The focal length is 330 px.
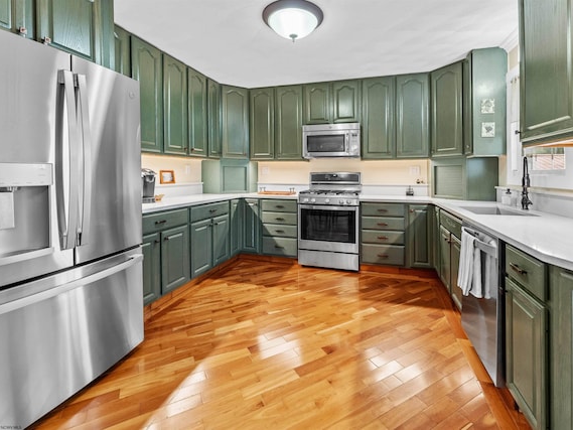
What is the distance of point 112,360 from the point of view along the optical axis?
1961 mm

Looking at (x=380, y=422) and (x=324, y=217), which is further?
(x=324, y=217)

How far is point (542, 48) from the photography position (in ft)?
5.73

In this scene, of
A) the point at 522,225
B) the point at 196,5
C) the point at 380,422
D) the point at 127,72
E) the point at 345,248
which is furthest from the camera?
the point at 345,248

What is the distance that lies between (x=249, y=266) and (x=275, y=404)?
2.75m

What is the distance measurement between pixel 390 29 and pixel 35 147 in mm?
2688

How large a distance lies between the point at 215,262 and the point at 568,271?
3.29 meters

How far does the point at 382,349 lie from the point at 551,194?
1.61 m

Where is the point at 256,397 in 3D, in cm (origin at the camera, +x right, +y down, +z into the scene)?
(-16, 95, 175)

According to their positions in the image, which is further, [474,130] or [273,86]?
[273,86]

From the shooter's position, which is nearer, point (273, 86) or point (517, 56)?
point (517, 56)

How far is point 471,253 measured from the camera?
1.92 meters

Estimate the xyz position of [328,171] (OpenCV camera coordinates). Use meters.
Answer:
(0.60, -0.61, 4.72)

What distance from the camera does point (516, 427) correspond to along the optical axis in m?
1.48

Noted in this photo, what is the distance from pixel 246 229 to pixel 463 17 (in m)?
3.28

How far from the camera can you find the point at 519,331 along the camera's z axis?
1472 millimetres

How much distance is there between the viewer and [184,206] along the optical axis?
3209mm

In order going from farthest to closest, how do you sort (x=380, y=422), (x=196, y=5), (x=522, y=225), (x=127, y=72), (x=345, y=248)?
(x=345, y=248) > (x=127, y=72) > (x=196, y=5) > (x=522, y=225) > (x=380, y=422)

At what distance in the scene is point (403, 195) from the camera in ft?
14.3

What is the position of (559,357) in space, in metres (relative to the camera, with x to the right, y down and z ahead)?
(0.99, 0.52, 1.17)

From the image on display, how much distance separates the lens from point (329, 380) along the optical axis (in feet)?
6.18

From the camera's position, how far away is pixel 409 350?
2.17m

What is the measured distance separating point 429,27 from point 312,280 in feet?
8.73
